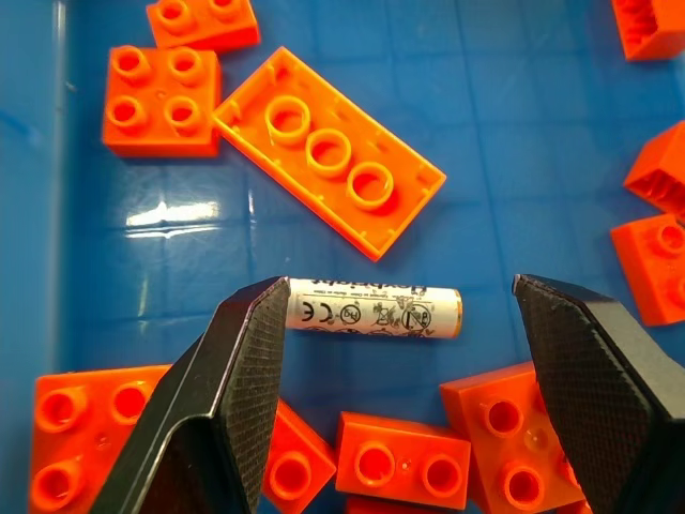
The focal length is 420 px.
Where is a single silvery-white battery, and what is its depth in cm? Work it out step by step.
Location: (375, 311)
Edge pixels: (373, 333), (376, 284)
Apparent size = √((376 − 373)² + (333 − 284)²) = 49 px
Physical size ≈ 1.3 cm
Distance from the camera = focal length × physical size / apparent size = 420 × 1.3 / 49 = 11.1 cm
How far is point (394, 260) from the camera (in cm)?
12.5
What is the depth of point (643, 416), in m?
0.057
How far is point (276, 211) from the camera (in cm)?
12.6
